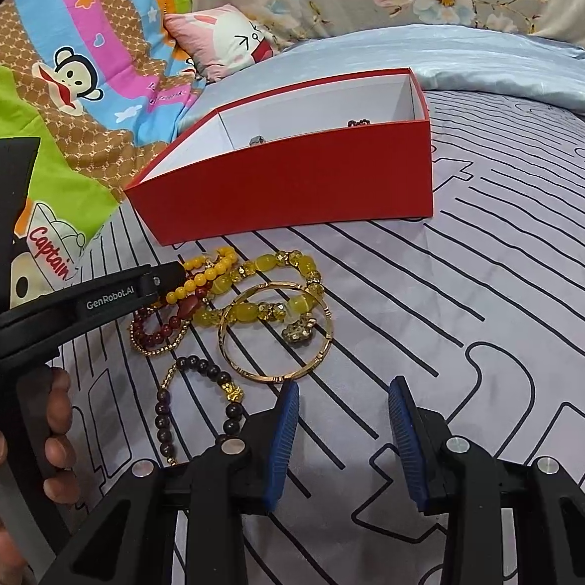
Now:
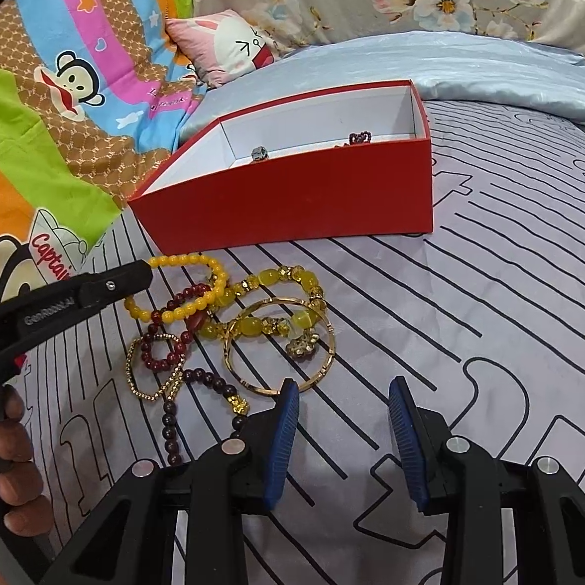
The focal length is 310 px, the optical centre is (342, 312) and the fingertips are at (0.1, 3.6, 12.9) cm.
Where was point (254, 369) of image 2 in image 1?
[249, 356]
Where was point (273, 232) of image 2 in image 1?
[271, 218]
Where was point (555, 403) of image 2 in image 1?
[561, 389]
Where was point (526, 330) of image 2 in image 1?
[530, 314]
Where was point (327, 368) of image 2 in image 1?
[325, 353]
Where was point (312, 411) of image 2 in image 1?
[310, 400]
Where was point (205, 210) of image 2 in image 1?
[202, 196]
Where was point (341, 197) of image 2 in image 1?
[339, 181]
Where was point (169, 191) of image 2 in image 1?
[166, 178]
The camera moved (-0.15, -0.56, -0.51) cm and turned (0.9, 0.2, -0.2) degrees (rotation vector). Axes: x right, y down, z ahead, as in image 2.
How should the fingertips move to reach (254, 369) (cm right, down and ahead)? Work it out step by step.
Match in image 1: (249, 356)
Lens distortion: small
Corrected for the turn = (249, 356) rotated by (-0.9, -0.2, 0.2) degrees = (247, 361)
Disparity in y = 361 - 369 = -8 px, too small to triangulate
Estimated depth ~ 15.7 cm
Right of the camera ~ -4.7 cm
Down from the camera ~ 3.0 cm
Offset = (right, down, depth) - fingertips = (-4.7, 3.0, 15.7) - (0.1, 3.6, 12.9) = (-4.8, -0.6, 2.8) cm
Between the fingers? no
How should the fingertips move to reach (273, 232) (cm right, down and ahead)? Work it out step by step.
Match in image 1: (271, 218)
Lens distortion: small
Corrected for the turn = (271, 218) rotated by (-0.9, -0.2, 0.2) degrees = (271, 223)
Disparity in y = 223 - 232 = -9 px, too small to triangulate
Estimated depth ~ 20.8 cm
Right of the camera ~ -4.8 cm
Down from the camera ~ -5.6 cm
Offset = (right, down, depth) - fingertips = (-4.8, -5.6, 20.8) - (0.1, 3.6, 12.9) = (-4.9, -9.2, 7.9) cm
Between the fingers? no
